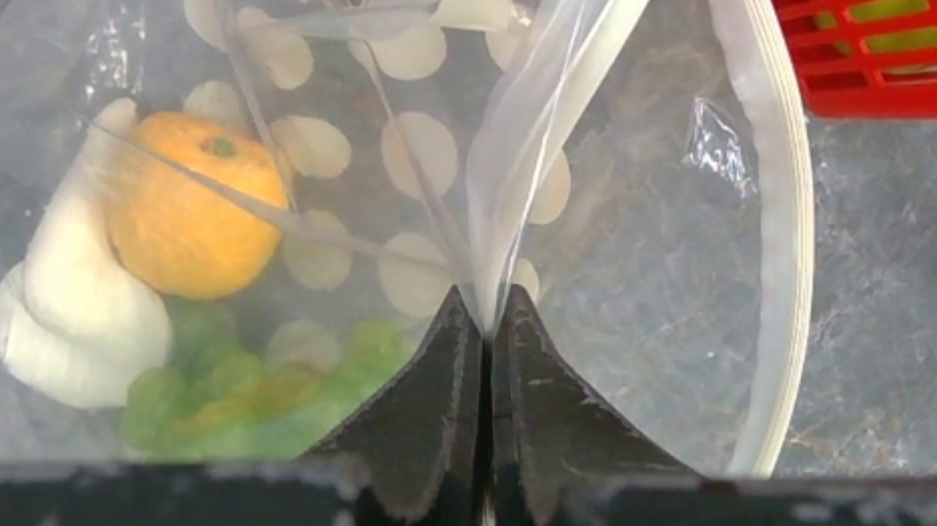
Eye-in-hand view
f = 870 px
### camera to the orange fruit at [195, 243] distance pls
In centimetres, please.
28.2 cm

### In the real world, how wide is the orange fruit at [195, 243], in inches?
2.3 in

